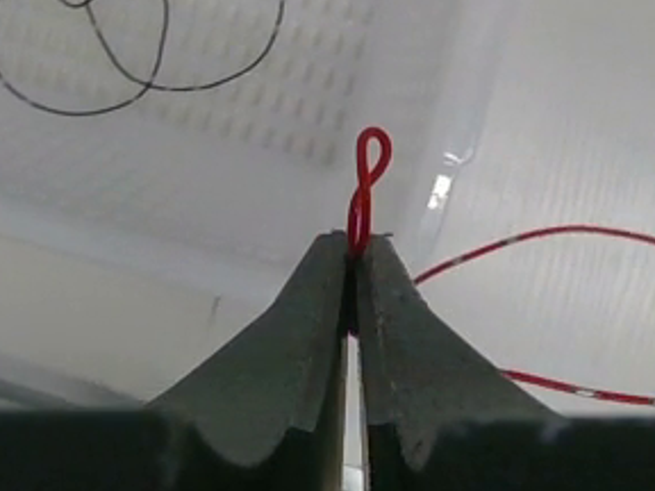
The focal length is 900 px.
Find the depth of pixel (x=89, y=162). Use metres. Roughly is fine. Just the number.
0.36
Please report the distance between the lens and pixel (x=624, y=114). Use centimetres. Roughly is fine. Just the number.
38
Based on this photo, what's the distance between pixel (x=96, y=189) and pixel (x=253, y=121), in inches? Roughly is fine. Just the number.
3
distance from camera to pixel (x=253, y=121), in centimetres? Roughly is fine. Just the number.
39
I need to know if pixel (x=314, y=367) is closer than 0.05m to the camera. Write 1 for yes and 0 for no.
0
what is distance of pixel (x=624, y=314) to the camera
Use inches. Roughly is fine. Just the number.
15
